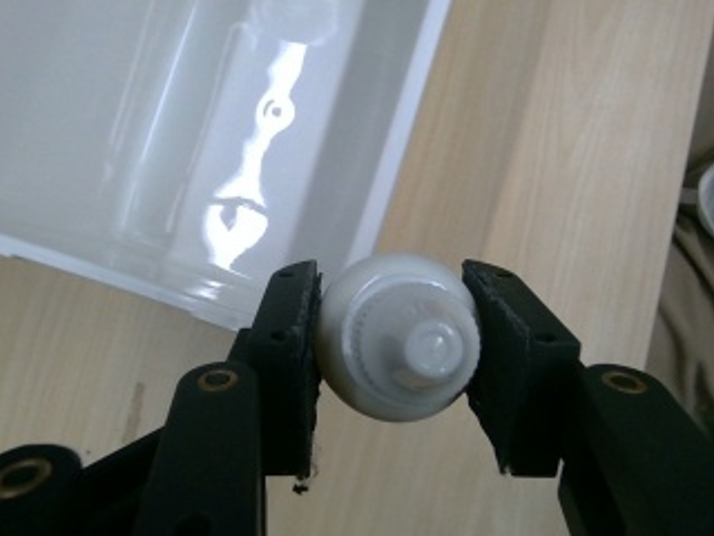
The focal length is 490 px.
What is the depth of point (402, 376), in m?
0.08
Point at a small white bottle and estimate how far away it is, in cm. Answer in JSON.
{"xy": [396, 338], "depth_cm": 8.0}
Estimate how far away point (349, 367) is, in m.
0.08
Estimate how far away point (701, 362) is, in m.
0.35
